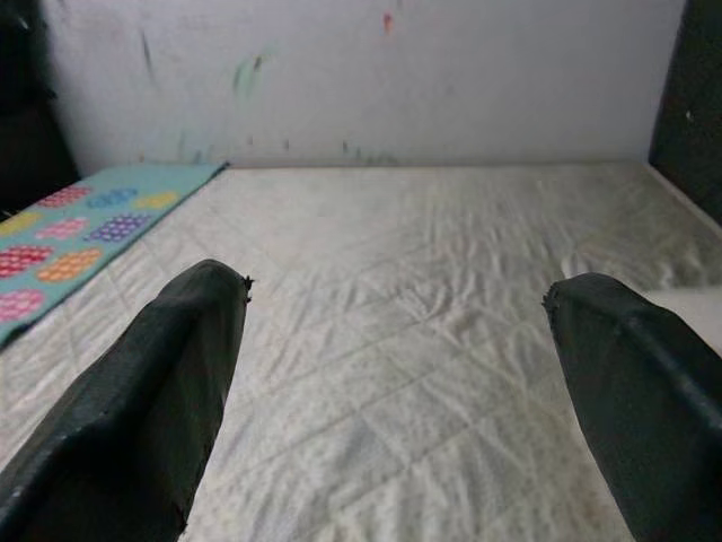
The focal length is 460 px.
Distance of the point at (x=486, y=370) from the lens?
641 mm
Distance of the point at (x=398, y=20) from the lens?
1214 mm
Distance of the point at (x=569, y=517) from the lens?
461 mm
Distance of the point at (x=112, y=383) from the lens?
60 mm
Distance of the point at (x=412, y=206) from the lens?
1124 mm
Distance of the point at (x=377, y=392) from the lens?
620 mm
